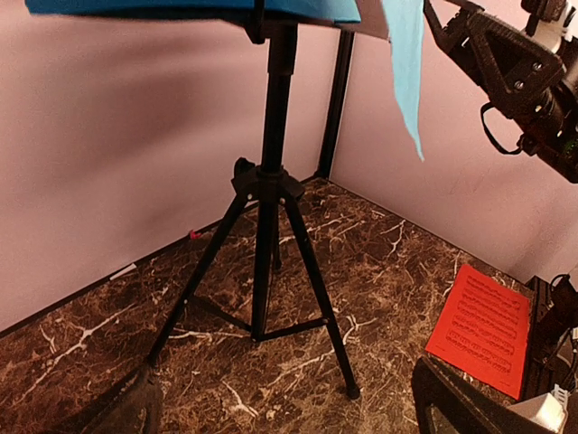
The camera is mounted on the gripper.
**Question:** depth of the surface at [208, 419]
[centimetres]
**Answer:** 34.3 cm

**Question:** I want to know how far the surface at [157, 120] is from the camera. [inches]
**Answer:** 19.2 in

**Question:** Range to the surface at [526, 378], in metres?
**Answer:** 0.391 m

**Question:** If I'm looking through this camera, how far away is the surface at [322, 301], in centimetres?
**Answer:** 32.7 cm

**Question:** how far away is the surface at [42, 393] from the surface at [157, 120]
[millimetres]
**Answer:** 482 mm

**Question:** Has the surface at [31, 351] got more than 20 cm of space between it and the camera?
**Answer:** yep

